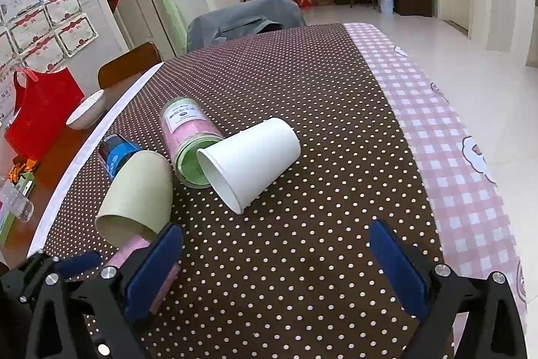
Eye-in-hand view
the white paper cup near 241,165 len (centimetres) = 10.4
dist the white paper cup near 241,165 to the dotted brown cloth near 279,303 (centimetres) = 12.1
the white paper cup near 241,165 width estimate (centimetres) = 5.8
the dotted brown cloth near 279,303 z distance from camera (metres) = 0.161
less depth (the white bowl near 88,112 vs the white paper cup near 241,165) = white paper cup
